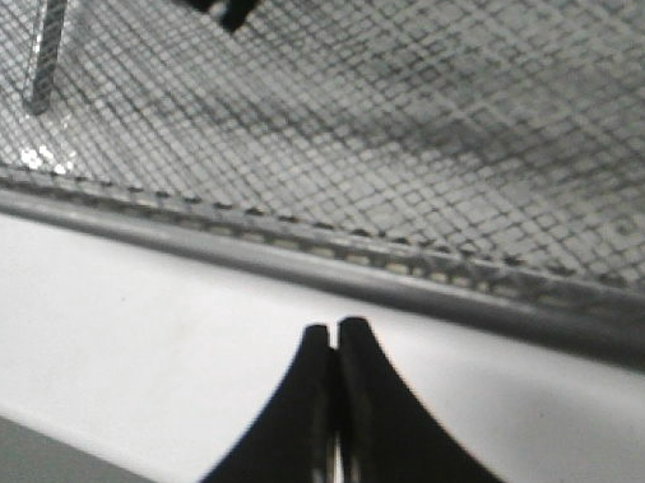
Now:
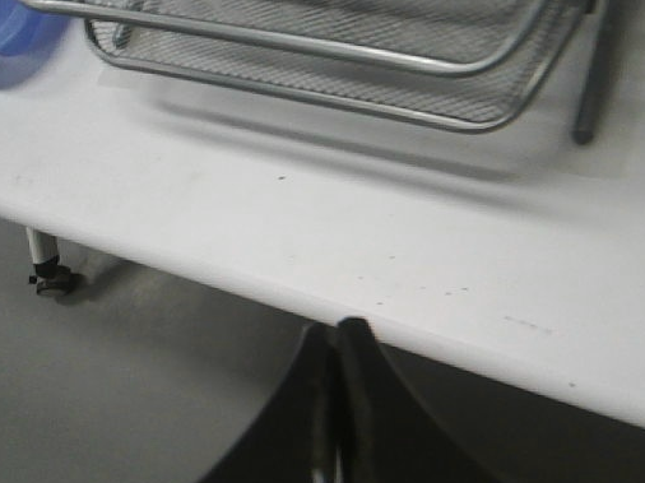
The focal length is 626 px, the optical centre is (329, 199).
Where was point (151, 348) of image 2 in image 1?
hidden
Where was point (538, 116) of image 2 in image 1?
out of view
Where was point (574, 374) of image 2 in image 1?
out of view
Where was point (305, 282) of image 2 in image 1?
out of view
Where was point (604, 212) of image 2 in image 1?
out of view
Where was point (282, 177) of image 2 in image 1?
hidden
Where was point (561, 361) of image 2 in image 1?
out of view
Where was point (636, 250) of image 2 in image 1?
out of view
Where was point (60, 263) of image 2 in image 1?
hidden
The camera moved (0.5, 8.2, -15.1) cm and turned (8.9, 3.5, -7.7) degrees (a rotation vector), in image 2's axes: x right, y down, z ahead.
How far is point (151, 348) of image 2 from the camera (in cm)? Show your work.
Same point in image 1: hidden, so can't triangulate
Depth: about 121.9 cm
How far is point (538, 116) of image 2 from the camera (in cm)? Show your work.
Same point in image 1: out of view, so can't triangulate
Depth: about 31.3 cm
